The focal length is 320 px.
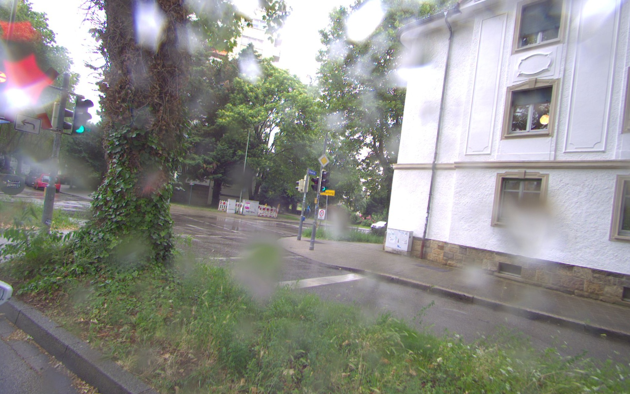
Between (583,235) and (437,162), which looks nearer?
(583,235)

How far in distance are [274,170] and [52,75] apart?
96.1 feet

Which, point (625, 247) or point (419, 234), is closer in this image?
point (625, 247)

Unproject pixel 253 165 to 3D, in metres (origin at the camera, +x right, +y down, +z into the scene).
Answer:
(-6.66, -4.09, 34.50)

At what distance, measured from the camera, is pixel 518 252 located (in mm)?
10782

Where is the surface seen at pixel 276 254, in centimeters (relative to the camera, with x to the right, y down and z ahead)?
(-133, 156, 1082)

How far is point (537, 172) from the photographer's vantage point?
10602 mm

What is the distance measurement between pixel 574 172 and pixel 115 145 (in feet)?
119

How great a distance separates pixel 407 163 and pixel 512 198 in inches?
176

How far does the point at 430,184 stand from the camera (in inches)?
536

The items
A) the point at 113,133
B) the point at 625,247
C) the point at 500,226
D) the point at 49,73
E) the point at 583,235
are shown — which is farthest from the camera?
the point at 113,133

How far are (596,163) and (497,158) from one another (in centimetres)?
268

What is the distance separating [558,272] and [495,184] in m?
3.31

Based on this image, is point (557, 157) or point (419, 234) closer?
point (557, 157)

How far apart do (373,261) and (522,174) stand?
5736 millimetres

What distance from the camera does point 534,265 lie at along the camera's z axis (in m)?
10.3

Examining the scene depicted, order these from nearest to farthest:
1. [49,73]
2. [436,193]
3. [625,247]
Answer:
[49,73], [625,247], [436,193]

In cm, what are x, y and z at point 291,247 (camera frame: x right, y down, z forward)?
(-102, 162, 1315)

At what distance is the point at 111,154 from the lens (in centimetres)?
3371

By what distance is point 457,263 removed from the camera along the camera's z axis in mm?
12103

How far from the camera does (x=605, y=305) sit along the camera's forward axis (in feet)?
28.6

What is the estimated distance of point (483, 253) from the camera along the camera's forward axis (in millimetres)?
11502

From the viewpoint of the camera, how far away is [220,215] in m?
29.4
